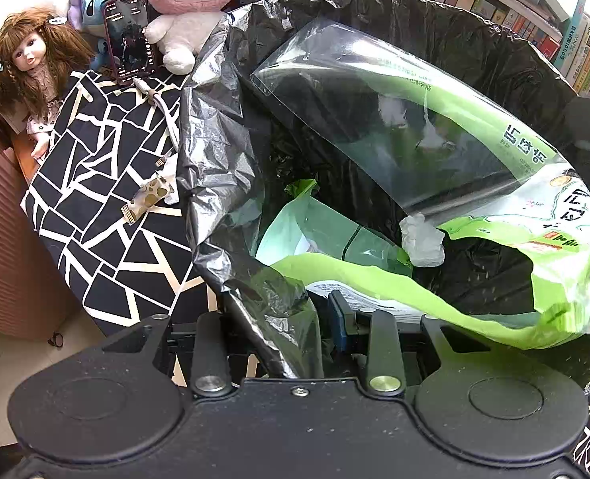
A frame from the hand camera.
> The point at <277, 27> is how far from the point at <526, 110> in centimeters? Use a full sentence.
The point at <526, 110> and the point at <277, 27> sit about 19.0 cm from each other.
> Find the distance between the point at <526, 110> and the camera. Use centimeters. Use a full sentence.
The depth of the point at <526, 110> is 15.8 cm.
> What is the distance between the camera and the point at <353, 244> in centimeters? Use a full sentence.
The distance between the lens and the point at <353, 244> is 28.5 cm.
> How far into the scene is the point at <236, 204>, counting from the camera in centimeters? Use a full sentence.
Along the camera's viewing axis, the point at <236, 204> is 10.7 cm out.
